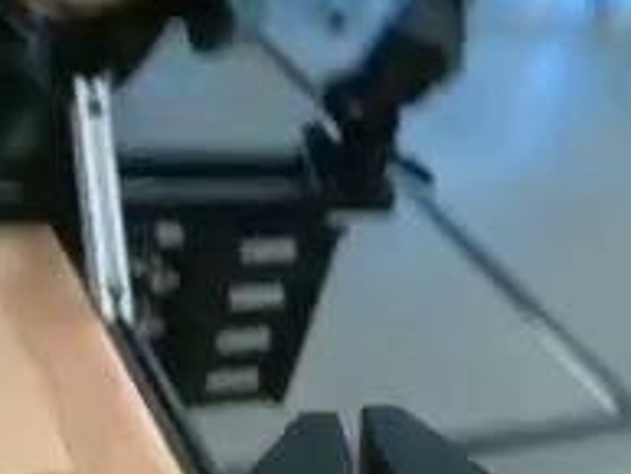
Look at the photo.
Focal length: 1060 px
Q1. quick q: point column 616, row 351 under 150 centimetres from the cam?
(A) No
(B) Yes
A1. (A)

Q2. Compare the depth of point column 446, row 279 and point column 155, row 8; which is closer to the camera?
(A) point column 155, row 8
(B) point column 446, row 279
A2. (A)

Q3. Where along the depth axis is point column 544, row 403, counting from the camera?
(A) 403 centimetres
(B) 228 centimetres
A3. (B)

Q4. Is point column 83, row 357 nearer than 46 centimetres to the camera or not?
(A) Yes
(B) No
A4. (B)

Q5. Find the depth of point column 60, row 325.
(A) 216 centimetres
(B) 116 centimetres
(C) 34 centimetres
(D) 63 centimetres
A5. (D)

